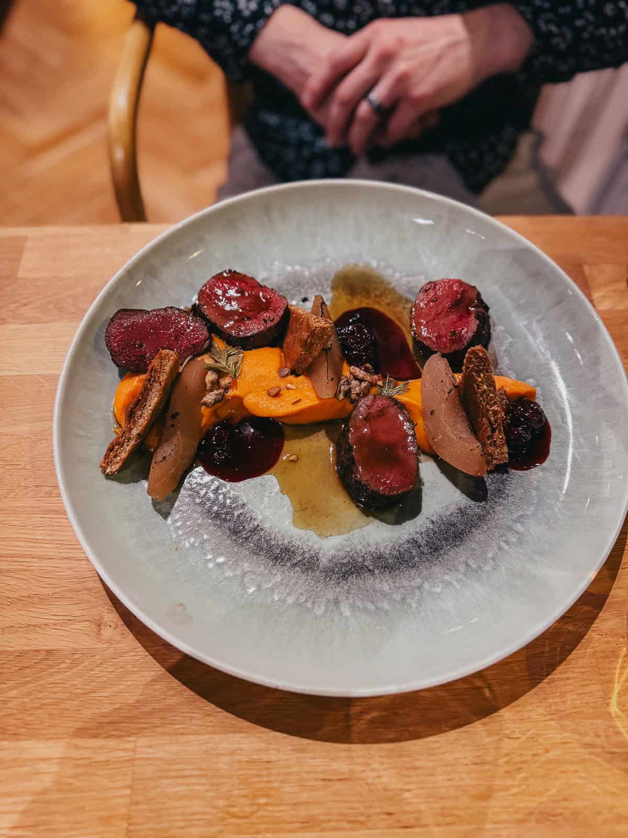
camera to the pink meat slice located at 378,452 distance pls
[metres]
About 0.359 meters

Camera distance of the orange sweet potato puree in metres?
About 0.372 meters

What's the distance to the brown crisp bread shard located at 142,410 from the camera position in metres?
About 0.360 meters

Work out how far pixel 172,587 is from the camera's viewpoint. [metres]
About 0.335 meters

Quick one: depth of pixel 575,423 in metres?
About 0.376 meters

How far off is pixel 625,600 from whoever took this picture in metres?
About 0.349 meters

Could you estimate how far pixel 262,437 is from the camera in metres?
About 0.379 meters

